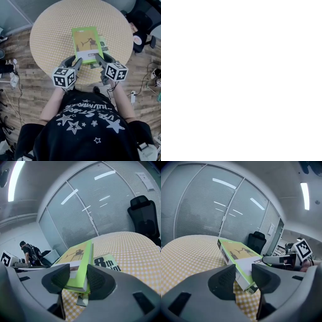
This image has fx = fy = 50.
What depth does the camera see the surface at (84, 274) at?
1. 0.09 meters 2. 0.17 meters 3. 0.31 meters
1. 0.09 meters
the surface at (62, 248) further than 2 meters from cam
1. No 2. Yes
1. No
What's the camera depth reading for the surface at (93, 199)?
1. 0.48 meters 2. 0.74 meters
2. 0.74 meters
